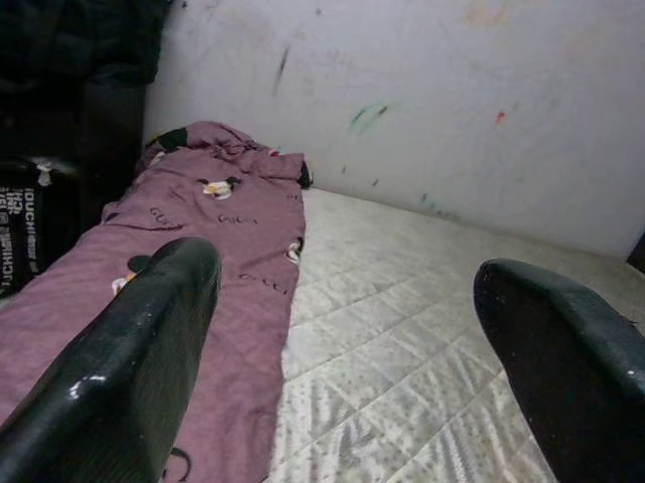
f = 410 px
camera proximity point <513, 28> vs point <34, 297>: point <34, 297>
camera range to point <531, 458>: 0.581 meters
point <206, 449> depth value: 0.443 meters
depth at point <281, 176>: 1.216 meters
point <257, 46> camera depth: 1.199 meters
